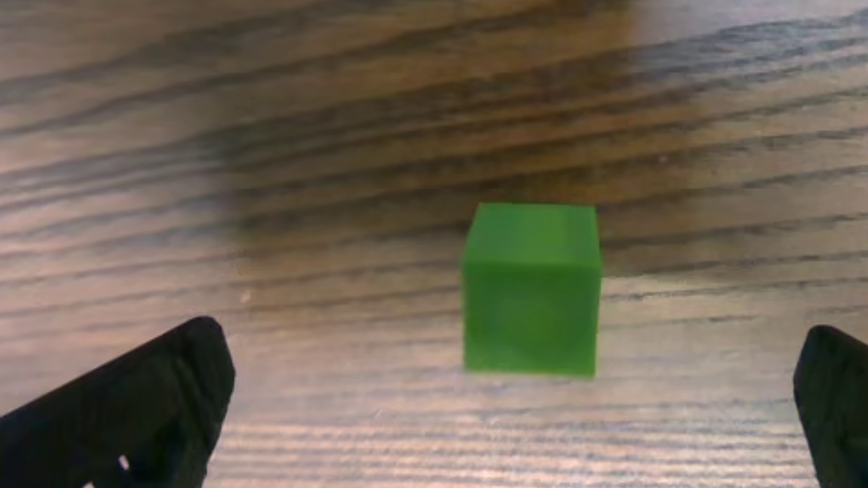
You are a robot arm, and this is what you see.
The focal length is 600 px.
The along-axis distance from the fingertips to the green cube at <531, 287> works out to 1.2cm.
